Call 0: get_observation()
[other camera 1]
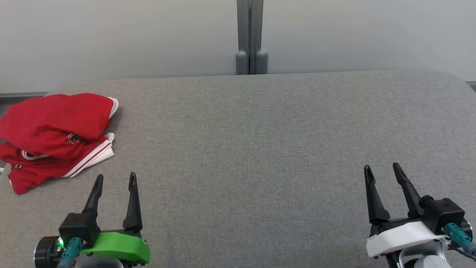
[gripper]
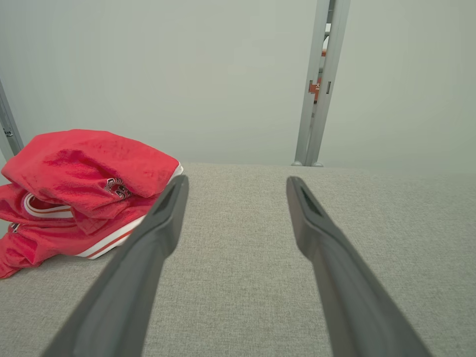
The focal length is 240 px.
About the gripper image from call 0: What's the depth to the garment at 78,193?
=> 240 mm
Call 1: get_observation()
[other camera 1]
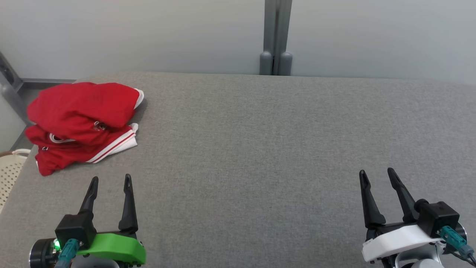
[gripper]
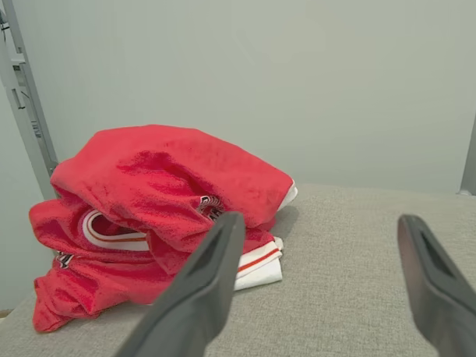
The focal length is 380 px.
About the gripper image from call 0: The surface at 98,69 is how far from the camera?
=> 676 mm
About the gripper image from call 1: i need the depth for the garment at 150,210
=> 282 mm
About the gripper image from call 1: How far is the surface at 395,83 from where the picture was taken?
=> 692 mm
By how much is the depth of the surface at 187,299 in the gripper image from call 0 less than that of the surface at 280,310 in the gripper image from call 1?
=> 59 mm
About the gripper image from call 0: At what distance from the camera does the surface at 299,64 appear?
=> 668 mm
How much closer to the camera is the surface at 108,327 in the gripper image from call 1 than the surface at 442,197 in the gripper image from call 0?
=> 96 mm
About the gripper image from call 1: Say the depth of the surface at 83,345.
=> 303 mm
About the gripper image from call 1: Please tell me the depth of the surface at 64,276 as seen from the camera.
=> 335 mm
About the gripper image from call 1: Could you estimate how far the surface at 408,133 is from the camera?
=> 718 mm
